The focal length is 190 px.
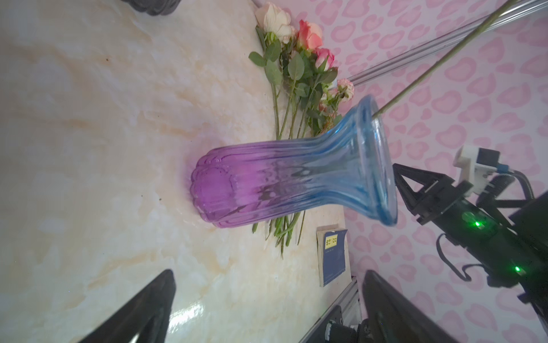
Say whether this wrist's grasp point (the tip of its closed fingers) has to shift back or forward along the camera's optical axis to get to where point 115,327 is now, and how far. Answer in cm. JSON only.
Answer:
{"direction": "back", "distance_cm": 3.2}

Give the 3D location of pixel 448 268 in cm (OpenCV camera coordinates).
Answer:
(56.9, 28.2, 59.7)

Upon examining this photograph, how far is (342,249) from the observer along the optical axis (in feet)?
2.071

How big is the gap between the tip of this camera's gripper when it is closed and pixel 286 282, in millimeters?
340

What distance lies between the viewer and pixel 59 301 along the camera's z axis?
154mm

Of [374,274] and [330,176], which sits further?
[330,176]

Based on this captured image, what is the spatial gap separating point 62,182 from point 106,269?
8.2 centimetres

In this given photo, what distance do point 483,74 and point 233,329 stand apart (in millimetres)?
915

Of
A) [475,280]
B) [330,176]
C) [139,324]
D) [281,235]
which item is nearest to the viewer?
[139,324]

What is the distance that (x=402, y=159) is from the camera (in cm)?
69.7

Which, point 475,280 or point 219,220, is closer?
point 219,220

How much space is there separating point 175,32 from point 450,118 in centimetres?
81.1

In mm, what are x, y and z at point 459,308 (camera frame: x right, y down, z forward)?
(580, 383, 575)

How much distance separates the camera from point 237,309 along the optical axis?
0.288m

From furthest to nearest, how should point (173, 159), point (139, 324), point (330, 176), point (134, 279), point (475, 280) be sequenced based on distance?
point (475, 280) > point (173, 159) > point (134, 279) > point (330, 176) > point (139, 324)

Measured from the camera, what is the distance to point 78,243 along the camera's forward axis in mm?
167

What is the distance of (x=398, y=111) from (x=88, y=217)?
0.884m

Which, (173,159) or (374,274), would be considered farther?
(173,159)

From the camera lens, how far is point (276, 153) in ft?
0.623

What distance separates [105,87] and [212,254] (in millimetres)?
222

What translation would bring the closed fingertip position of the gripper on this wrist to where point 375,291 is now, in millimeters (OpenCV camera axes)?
(48, -2, -11)

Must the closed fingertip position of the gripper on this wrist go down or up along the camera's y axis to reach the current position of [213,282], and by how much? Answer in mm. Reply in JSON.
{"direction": "down", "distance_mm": 92}

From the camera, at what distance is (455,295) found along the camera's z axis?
0.582 metres

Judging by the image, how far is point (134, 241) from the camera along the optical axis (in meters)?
0.200

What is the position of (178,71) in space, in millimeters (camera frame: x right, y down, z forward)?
(-124, -132, 270)

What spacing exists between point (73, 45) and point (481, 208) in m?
0.559

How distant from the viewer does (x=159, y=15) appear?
0.259 metres
